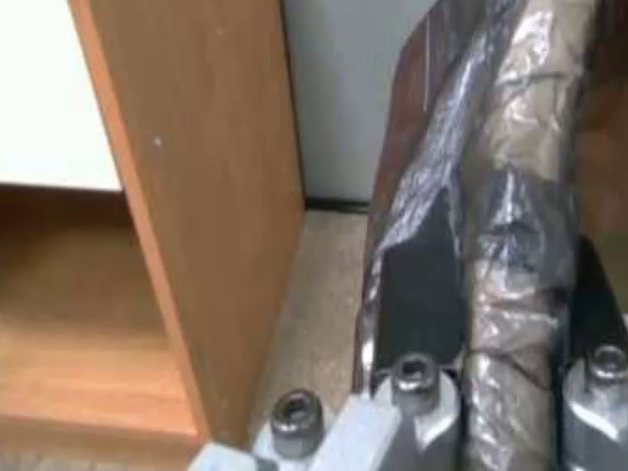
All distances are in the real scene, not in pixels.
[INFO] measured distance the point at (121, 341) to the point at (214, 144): 211 mm
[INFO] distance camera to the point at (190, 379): 526 mm
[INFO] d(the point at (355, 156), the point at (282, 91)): 122 mm
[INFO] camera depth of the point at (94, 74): 386 mm
